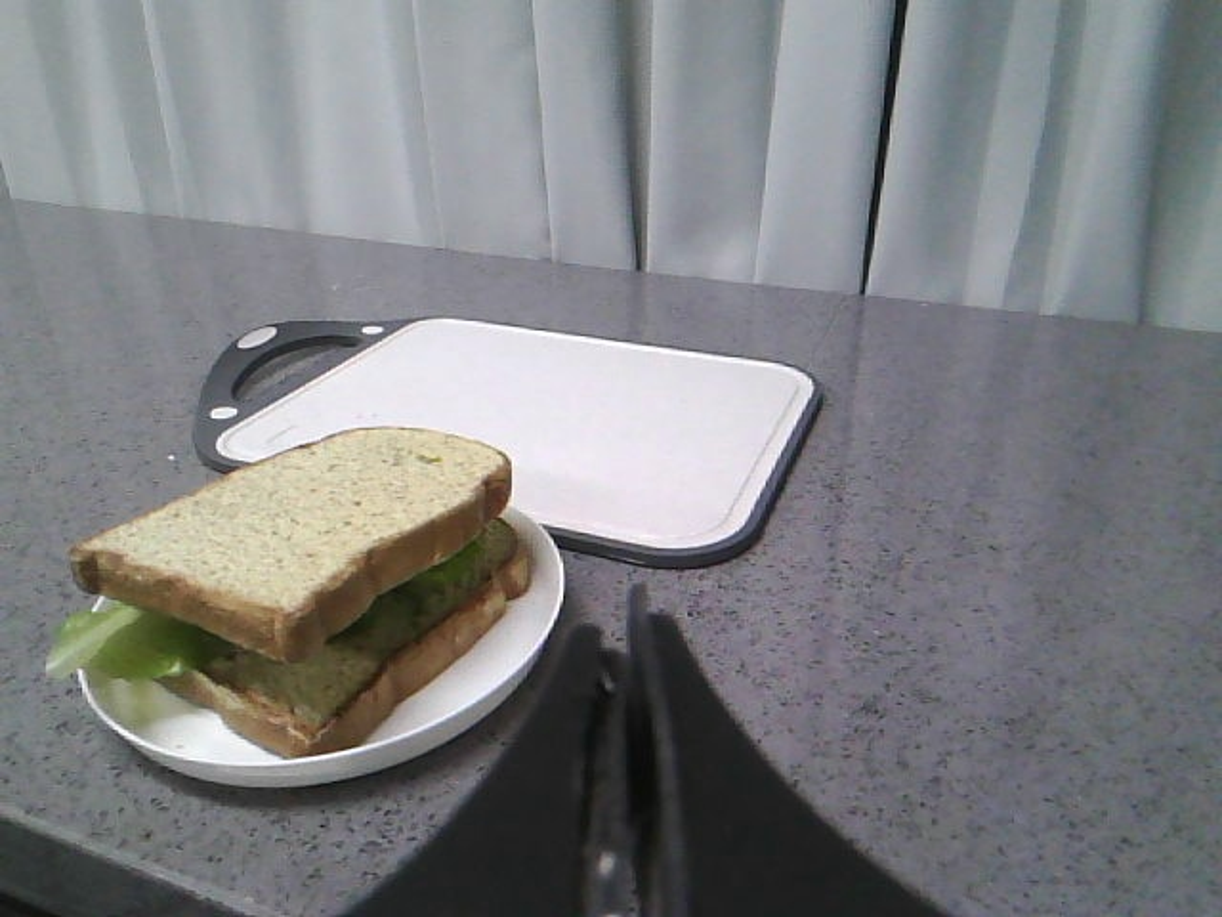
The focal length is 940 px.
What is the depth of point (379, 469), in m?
0.383
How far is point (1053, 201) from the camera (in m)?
0.704
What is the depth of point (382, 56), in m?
0.840
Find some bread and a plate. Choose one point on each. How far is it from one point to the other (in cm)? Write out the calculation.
Bread: pixel (277, 581), depth ≈ 30.2 cm
Plate: pixel (184, 736), depth ≈ 33.2 cm
Offset in the image plane ≈ 7.3 cm
Depth offset = 33.2 - 30.2 = 3.0 cm
Distance = √(offset in the image plane² + depth offset²) = √(7.3² + 3.0²) = 7.9 cm
